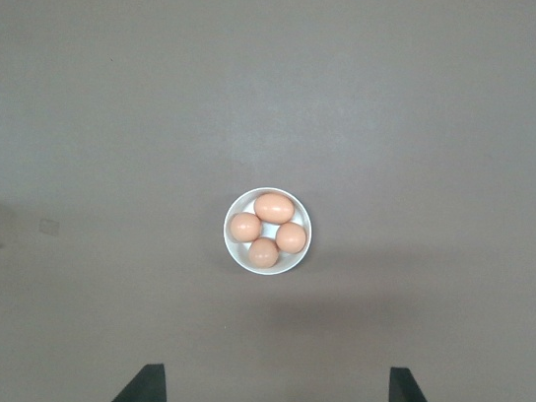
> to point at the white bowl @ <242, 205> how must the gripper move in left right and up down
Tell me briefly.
7.4 cm left and 6.1 cm up, roughly.
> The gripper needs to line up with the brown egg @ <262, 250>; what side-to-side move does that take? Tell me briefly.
Should be 4.5 cm left.
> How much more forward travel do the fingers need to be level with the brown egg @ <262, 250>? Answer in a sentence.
It's 35.8 cm.
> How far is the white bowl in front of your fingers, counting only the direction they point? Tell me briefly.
37.8 cm from the fingertips.
